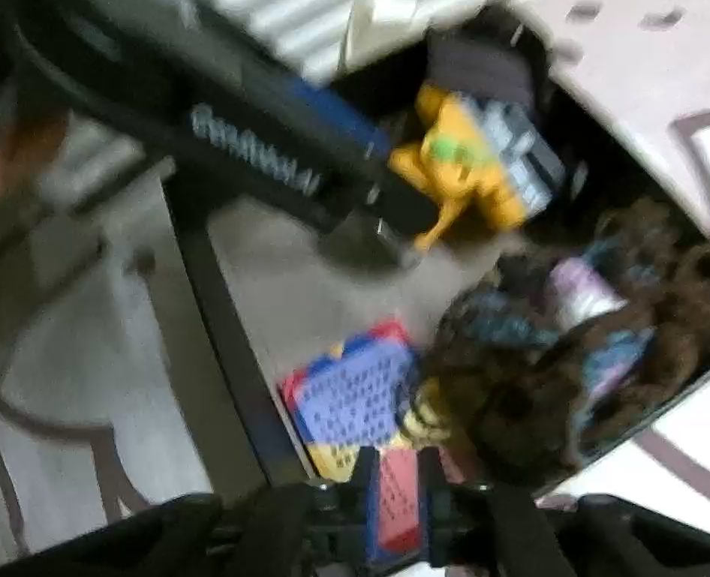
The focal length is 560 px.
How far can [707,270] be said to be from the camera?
164 mm

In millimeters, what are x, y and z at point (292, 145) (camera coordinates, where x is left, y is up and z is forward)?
(15, 33, 126)

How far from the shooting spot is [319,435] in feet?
0.75

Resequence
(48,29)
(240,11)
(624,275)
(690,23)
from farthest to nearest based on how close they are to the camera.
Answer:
(690,23) > (240,11) > (624,275) > (48,29)

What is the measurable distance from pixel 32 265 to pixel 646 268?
416 mm

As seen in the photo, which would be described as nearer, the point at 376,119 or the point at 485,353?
the point at 485,353

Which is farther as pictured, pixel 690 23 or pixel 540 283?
pixel 690 23

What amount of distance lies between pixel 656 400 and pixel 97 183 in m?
0.32

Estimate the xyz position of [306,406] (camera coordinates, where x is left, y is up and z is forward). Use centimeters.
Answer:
(2.1, -5.0, 23.4)

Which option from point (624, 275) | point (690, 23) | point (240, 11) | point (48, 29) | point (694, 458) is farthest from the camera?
point (690, 23)

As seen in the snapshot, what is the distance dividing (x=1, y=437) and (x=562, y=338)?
0.35 m

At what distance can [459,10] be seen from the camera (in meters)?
0.34

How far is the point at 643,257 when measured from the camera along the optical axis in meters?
0.17

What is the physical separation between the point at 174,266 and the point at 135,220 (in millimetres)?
55

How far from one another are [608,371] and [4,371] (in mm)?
374

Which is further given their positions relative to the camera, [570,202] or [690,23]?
[690,23]

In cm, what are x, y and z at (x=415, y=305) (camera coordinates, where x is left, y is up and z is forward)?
(-3.0, -0.8, 27.6)

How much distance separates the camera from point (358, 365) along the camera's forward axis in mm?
237

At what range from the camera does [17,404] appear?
0.32 m

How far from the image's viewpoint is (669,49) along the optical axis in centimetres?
29.9

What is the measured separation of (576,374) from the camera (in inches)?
6.27

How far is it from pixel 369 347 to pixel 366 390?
0.74 inches

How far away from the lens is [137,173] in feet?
1.09
